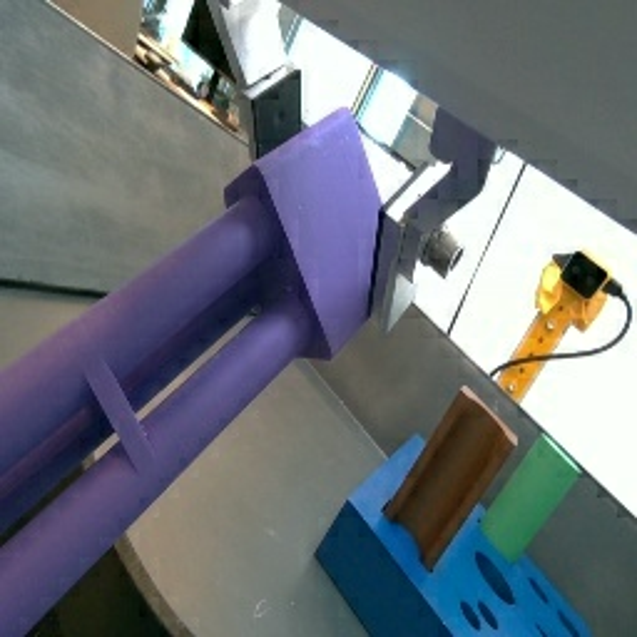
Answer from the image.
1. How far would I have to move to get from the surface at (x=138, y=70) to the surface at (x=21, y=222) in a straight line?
~205 millimeters
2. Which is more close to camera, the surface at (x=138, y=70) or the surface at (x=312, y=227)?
Should be the surface at (x=312, y=227).
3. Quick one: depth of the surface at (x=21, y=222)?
316 millimeters, roughly.
